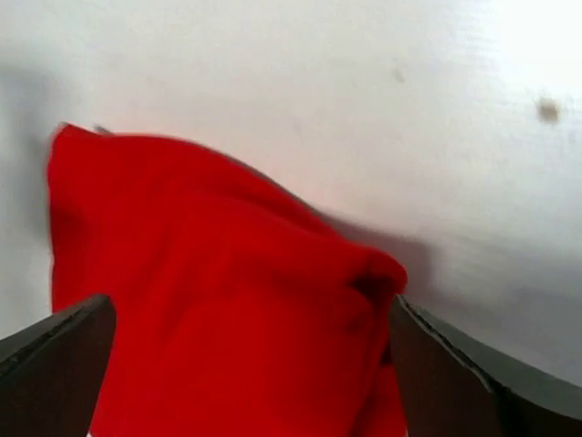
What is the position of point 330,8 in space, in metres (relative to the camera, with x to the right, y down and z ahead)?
(0.016, -0.084, 0.212)

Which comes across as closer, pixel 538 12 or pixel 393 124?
pixel 538 12

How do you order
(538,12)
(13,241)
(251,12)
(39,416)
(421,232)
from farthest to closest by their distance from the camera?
(13,241)
(251,12)
(421,232)
(538,12)
(39,416)

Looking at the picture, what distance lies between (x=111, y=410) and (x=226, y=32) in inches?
9.90

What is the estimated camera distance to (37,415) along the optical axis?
9.7 cm

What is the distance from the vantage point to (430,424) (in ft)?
0.363

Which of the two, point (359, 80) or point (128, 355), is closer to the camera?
point (359, 80)

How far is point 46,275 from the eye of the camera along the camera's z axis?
1.382ft

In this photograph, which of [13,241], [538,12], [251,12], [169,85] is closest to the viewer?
[538,12]

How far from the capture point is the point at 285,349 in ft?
0.756

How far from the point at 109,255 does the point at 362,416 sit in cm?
18.1

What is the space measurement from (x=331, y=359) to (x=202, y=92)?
149mm

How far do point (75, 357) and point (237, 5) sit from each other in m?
0.184

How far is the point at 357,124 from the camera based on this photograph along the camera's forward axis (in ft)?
0.699

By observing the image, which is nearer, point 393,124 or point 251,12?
point 393,124

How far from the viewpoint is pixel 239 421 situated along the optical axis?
0.841 feet

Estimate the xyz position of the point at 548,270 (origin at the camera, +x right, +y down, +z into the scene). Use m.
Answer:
(0.088, 0.018, 0.176)

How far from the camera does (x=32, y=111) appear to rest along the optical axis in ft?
1.266

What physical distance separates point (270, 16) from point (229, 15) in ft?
0.084

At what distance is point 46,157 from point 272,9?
0.239 metres

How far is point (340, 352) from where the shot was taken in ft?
0.689

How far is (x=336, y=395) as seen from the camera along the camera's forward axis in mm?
215

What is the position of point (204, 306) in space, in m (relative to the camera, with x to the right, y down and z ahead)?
(-0.044, 0.045, 0.257)
